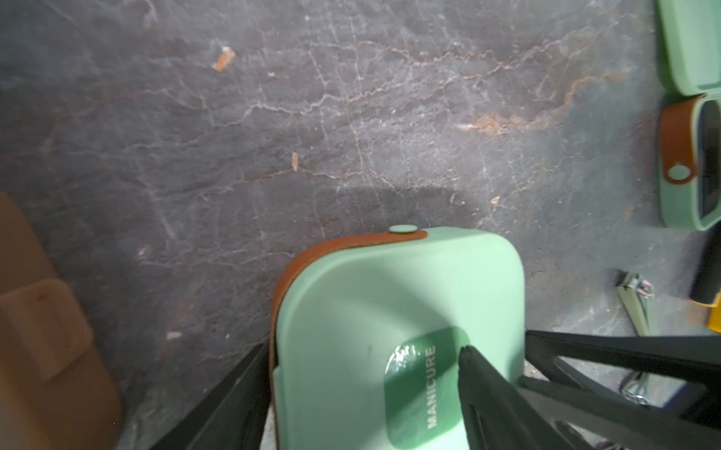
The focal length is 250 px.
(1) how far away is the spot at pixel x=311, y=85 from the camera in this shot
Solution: 0.099 m
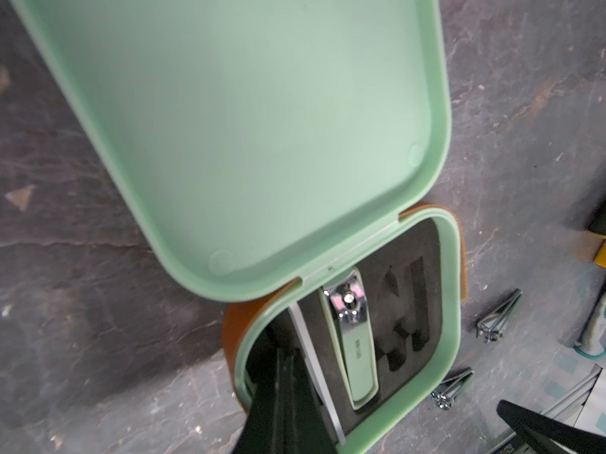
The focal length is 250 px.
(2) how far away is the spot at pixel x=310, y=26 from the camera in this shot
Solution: 0.072 m
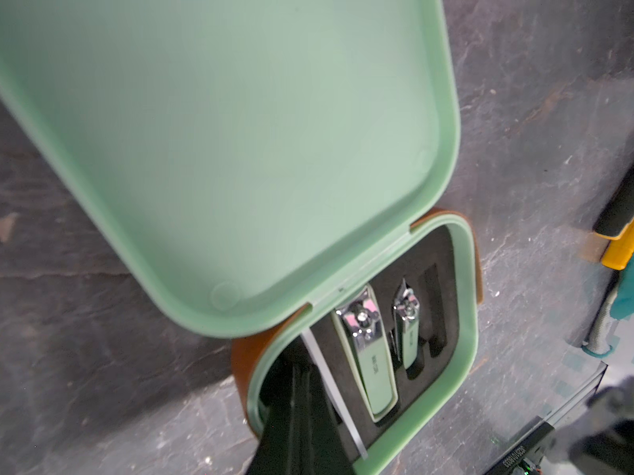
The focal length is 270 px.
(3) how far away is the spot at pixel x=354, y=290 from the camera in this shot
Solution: 0.095 m
